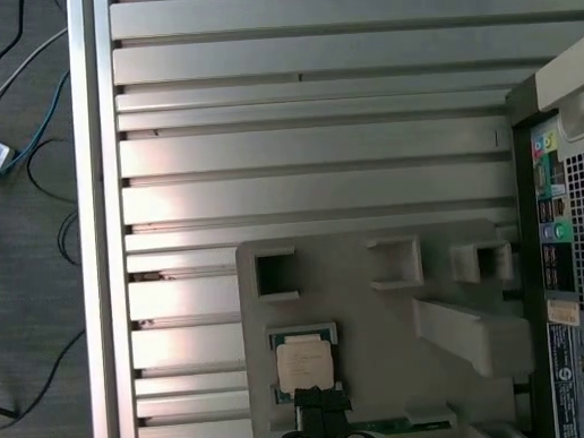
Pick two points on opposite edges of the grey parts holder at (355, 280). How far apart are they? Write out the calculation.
Actual size: about 15.3 cm
Edge pixels: (366, 233), (383, 419)
Size in pixels = sqrt((383 - 366)^2 + (419 - 233)^2) = 187 px
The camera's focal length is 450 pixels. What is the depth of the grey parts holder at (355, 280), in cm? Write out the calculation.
Depth = focal length * actual size / size in pixels = 450 * 15.3 / 187 = 36.8 cm
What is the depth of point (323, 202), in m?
0.377
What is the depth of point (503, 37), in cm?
38.5
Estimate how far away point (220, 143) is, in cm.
37.6
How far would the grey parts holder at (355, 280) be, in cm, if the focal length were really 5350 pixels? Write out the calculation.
Depth = focal length * actual size / size in pixels = 5350 * 15.3 / 187 = 437.7 cm
